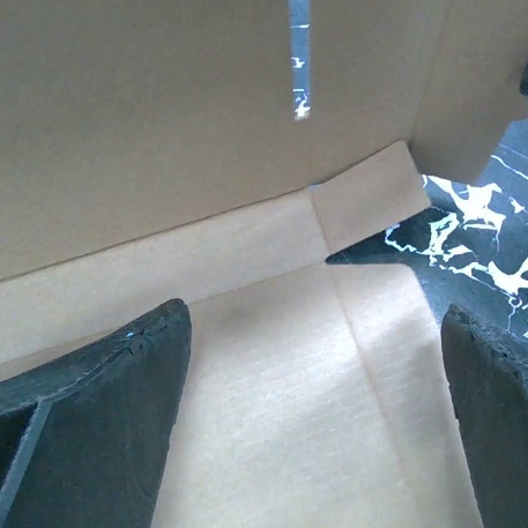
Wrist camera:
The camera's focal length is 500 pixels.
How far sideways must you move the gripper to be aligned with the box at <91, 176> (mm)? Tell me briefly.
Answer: 61mm to the left.
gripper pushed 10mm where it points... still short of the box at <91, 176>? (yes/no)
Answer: Yes
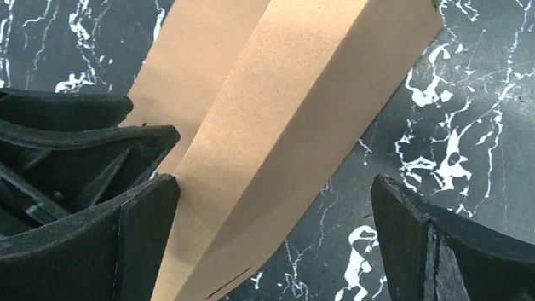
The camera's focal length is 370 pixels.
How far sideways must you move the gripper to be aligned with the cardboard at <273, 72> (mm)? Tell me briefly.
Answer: 2mm to the right.
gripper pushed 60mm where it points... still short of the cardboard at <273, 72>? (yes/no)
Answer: No
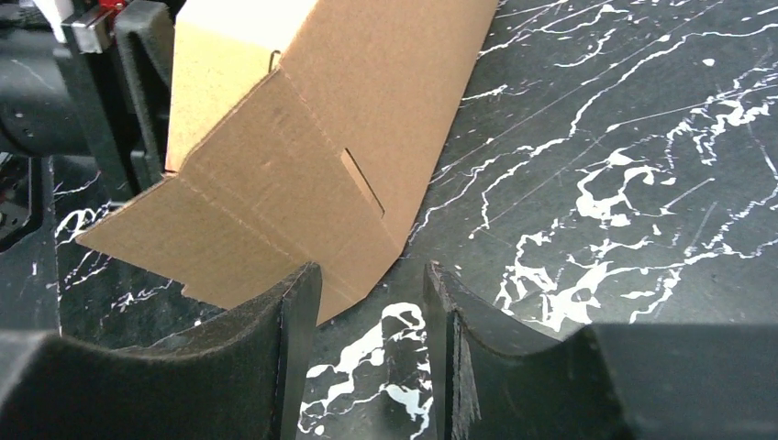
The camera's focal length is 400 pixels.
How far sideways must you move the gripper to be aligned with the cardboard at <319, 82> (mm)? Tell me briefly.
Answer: 13mm to the left.
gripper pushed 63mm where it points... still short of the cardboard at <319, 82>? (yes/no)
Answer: No
